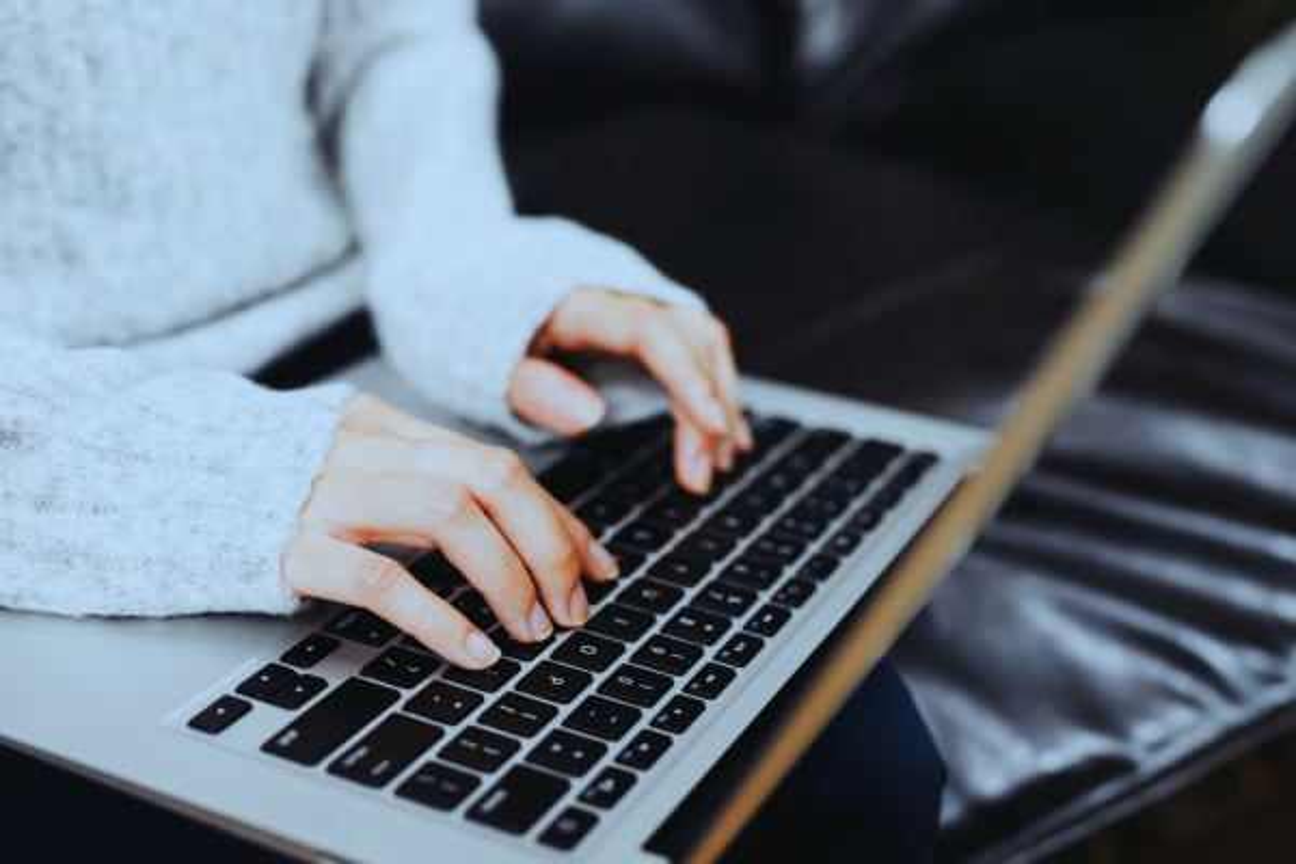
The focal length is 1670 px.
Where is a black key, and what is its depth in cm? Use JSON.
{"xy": [331, 722], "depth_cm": 46.6}
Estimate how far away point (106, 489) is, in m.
0.496
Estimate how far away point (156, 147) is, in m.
0.586
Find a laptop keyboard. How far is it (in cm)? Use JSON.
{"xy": [610, 664], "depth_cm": 49.7}
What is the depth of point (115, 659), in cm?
48.8
